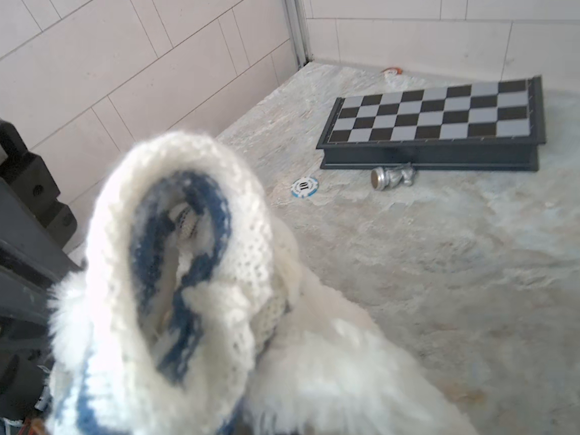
(1) In this picture, how far from the camera is the spot at pixel <122, 66>?
A) 43.8 inches
B) 22.9 inches
Solution: B) 22.9 inches
(2) Estimate depth: the spot at pixel <26, 30>.
A) 91.6 inches
B) 53.5 inches
C) 31.3 inches
D) 18.3 inches
Solution: D) 18.3 inches
(3) how far is it the spot at pixel <332, 86> to the spot at pixel <168, 126>
A) 21.5 inches
B) 8.3 inches
C) 34.5 inches
D) 13.3 inches
Solution: D) 13.3 inches
(4) Depth check: which is nearer the camera, the spot at pixel <17, 222> or the spot at pixel <332, 86>?
A) the spot at pixel <17, 222>
B) the spot at pixel <332, 86>
Solution: A) the spot at pixel <17, 222>
(5) Hey, which is nearer the camera, the spot at pixel <219, 128> or the spot at pixel <438, 262>?
A) the spot at pixel <219, 128>
B) the spot at pixel <438, 262>
Solution: B) the spot at pixel <438, 262>
(6) What is the depth value of the spot at pixel <168, 126>?
A) 55.0 inches
B) 227.9 inches
C) 27.0 inches
D) 112.0 inches
Solution: C) 27.0 inches
